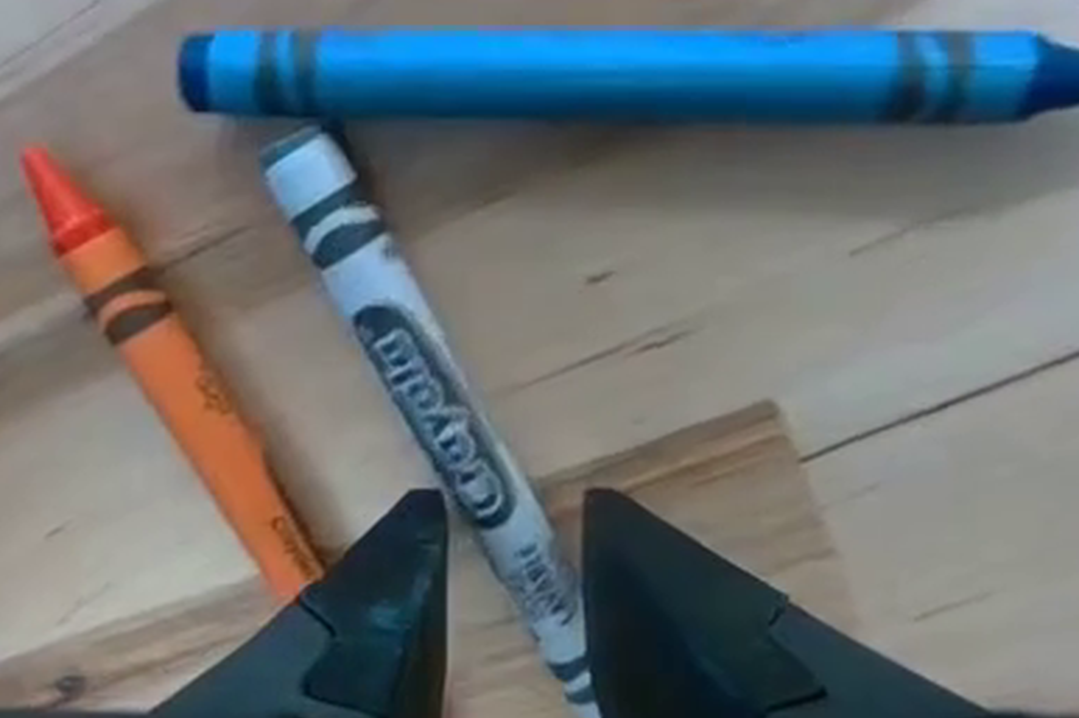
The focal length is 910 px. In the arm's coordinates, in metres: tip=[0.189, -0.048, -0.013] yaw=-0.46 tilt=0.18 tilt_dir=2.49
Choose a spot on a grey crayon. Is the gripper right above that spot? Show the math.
Grey crayon: at (429, 406)
Going straight down, the gripper lands at: (522, 536)
Error right in the image ≈ -0.010 m
Error up in the image ≈ 0.017 m
Image right, in the arm's axes = (cos(yaw), sin(yaw)) = (cos(-0.46), sin(-0.46)) = (0.896, -0.444)
Image up, in the arm's axes = (-sin(yaw), cos(yaw)) = (0.444, 0.896)
Move = error right · image right + error up · image up = -0.010 · (0.896, -0.444) + 0.017 · (0.444, 0.896) = (-0.001, 0.020) m
Goal = tip + move = (0.189, -0.048) + (-0.001, 0.020) = (0.188, -0.028) m
Length of the move = √((-0.001)² + 0.020²) = 0.02002 m
Lined up (within 0.02 m)? 0.02002 ≥ 0.02, so no
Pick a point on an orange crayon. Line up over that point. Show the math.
Orange crayon: at (166, 370)
Going straight down, the gripper lands at: (522, 536)
Error right in the image ≈ -0.042 m
Error up in the image ≈ 0.020 m
Image right, in the arm's axes = (cos(yaw), sin(yaw)) = (cos(-0.46), sin(-0.46)) = (0.896, -0.444)
Image up, in the arm's axes = (-sin(yaw), cos(yaw)) = (0.444, 0.896)
Move = error right · image right + error up · image up = -0.042 · (0.896, -0.444) + 0.020 · (0.444, 0.896) = (-0.029, 0.037) m
Goal = tip + move = (0.189, -0.048) + (-0.029, 0.037) = (0.160, -0.011) m
Length of the move = √((-0.029)² + 0.037²) = 0.047 m
Lined up already (within 0.02 m)? 0.047 ≥ 0.02, so no
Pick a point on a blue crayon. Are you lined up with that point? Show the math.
Blue crayon: at (655, 74)
Going straight down, the gripper lands at: (522, 536)
Error right in the image ≈ 0.013 m
Error up in the image ≈ 0.053 m
Image right, in the arm's axes = (cos(yaw), sin(yaw)) = (cos(-0.46), sin(-0.46)) = (0.896, -0.444)
Image up, in the arm's axes = (-sin(yaw), cos(yaw)) = (0.444, 0.896)
Move = error right · image right + error up · image up = 0.013 · (0.896, -0.444) + 0.053 · (0.444, 0.896) = (0.035, 0.042) m
Goal = tip + move = (0.189, -0.048) + (0.035, 0.042) = (0.224, -0.006) m
Length of the move = √(0.035² + 0.042²) = 0.055 m
Lined up (within 0.02 m)? 0.055 ≥ 0.02, so no
